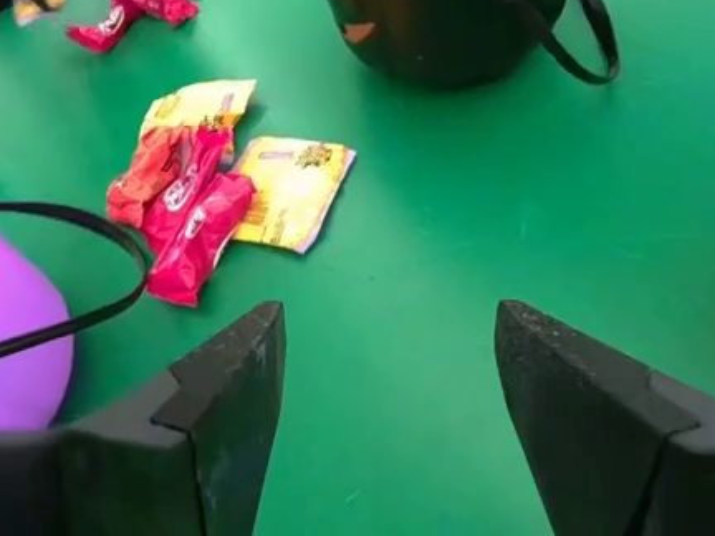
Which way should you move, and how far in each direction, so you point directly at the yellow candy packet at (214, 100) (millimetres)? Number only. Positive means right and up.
(-102, +11)
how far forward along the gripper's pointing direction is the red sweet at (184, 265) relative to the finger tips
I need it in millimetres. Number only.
181
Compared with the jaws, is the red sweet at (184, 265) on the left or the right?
left
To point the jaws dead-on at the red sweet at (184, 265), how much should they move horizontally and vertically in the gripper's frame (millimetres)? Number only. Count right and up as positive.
(-100, -67)
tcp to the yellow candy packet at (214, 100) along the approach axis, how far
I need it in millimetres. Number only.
295
